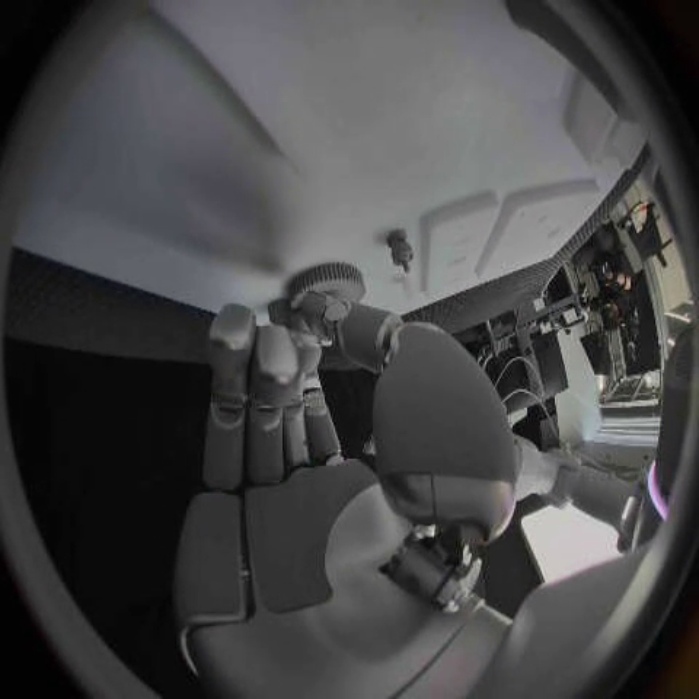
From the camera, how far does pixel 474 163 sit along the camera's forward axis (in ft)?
0.230

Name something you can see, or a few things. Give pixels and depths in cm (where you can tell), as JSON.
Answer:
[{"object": "board", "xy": [291, 118]}, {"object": "small peg", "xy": [396, 248], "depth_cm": 11.2}, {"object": "gear", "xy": [325, 281], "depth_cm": 12.6}]

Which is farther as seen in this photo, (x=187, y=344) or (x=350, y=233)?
(x=187, y=344)

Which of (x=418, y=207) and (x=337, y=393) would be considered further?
(x=337, y=393)

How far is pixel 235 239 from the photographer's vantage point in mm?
85

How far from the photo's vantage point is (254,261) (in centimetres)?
10.5

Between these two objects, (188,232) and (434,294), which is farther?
(434,294)

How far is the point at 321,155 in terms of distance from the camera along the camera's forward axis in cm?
6.0

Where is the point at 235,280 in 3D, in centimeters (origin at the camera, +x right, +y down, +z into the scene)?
(-7.1, -3.6, 11.4)

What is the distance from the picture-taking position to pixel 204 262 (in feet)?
0.295

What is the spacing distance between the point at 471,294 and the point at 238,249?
322mm

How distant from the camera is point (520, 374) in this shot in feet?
3.021

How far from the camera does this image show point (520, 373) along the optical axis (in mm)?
923

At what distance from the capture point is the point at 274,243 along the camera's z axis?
98mm

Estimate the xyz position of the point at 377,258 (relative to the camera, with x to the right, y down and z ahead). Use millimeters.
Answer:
(25, -53, 136)

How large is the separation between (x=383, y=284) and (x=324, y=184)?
0.112 m

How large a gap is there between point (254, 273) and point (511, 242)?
0.222 m

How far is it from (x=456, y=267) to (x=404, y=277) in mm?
52
